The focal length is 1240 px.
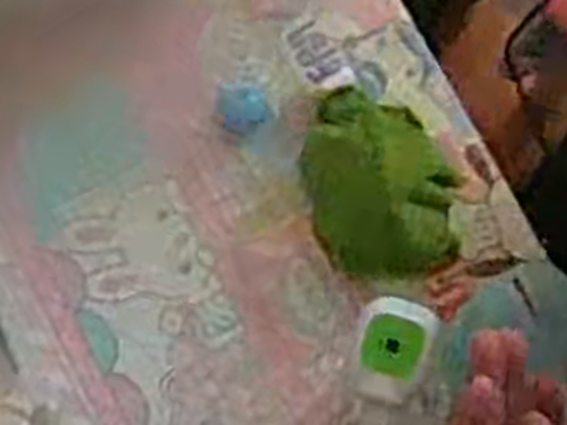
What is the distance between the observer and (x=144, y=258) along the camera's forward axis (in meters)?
0.885

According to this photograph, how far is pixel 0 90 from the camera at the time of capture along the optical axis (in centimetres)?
87.8

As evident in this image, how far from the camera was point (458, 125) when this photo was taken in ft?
2.896

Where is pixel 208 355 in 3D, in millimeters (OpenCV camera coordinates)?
(-52, 99, 870)

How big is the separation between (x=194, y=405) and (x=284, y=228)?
0.136 metres

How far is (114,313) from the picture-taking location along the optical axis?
34.54 inches

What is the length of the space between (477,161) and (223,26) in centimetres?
20.7

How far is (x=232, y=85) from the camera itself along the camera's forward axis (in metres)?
0.891

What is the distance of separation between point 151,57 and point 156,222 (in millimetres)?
117

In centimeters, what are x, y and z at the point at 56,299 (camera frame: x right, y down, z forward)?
(-15.7, 6.0, 87.7)

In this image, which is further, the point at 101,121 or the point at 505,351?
the point at 101,121

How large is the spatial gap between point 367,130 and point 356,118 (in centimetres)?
1.5

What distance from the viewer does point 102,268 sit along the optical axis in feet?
2.897

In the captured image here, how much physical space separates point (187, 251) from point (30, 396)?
0.156 m

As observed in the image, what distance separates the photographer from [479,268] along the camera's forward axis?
86.2cm

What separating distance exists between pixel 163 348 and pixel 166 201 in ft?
0.339

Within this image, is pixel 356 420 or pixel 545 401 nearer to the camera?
pixel 545 401

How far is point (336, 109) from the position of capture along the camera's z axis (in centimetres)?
84.8

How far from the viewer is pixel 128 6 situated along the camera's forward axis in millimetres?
898

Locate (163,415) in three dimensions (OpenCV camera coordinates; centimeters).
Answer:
(-8.2, 13.9, 86.1)
